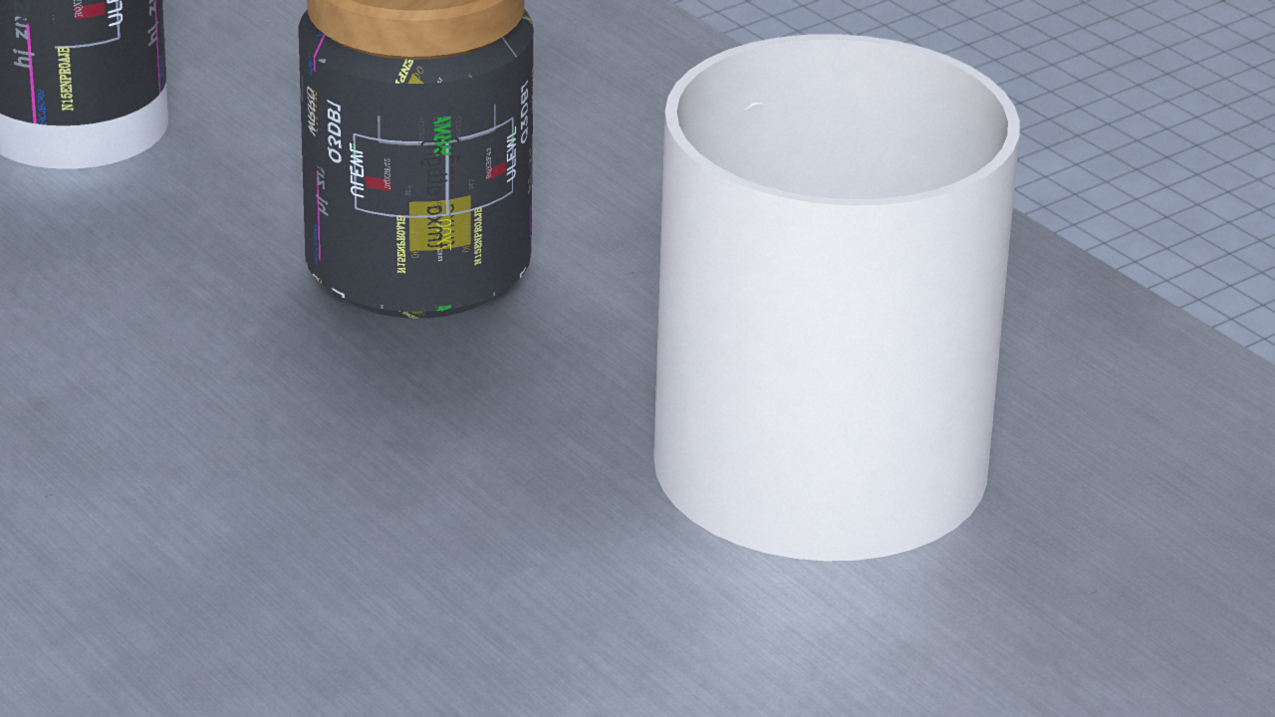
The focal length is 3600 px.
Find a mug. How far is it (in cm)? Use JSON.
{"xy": [832, 301], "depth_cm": 89.3}
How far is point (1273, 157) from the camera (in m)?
2.430
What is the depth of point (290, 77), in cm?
115.1
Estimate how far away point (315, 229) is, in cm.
102.7
